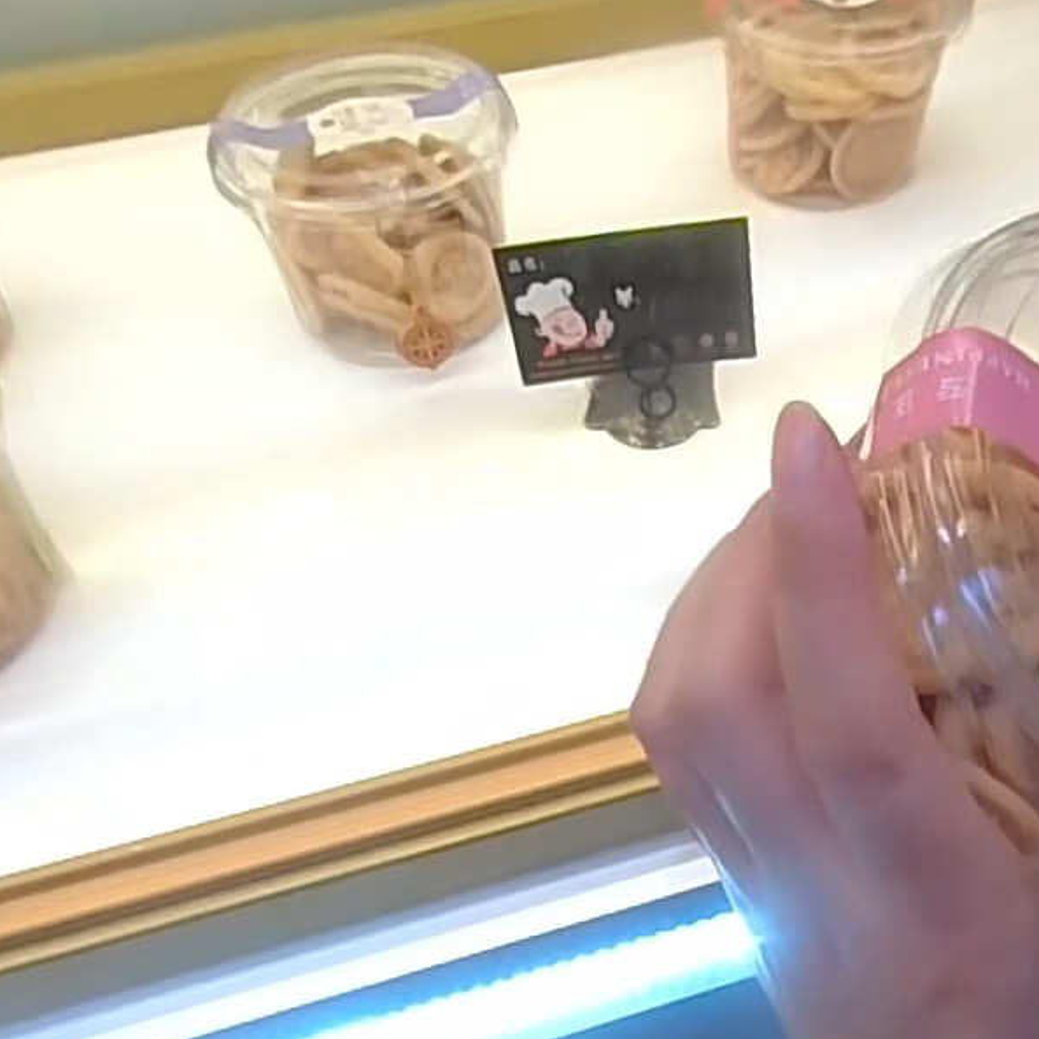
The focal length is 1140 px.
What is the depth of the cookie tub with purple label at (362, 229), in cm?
47.3
